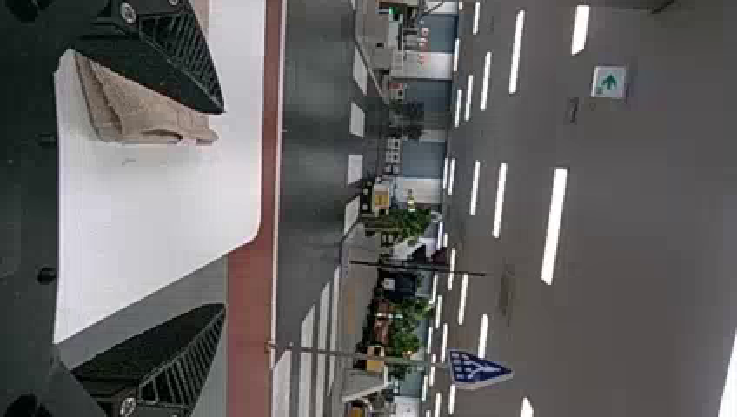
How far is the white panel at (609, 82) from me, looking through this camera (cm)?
About 283.1cm.

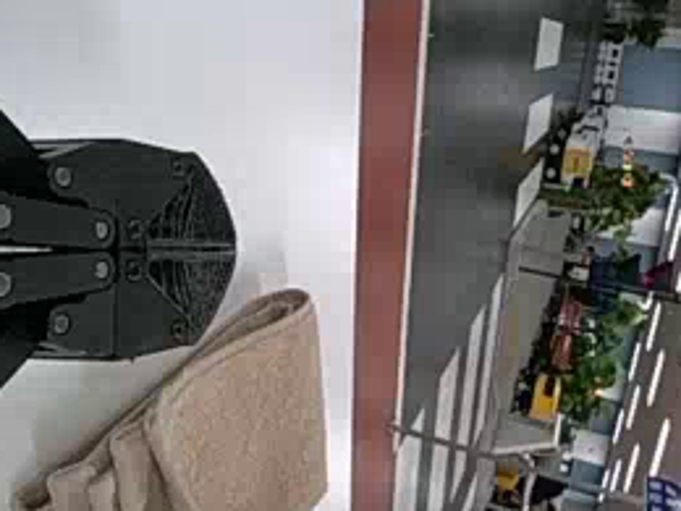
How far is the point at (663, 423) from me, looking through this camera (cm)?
About 856.8cm.

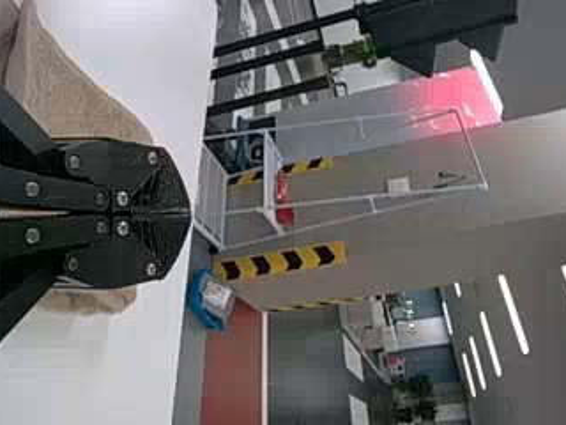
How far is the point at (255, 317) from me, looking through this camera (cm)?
About 292.1cm.

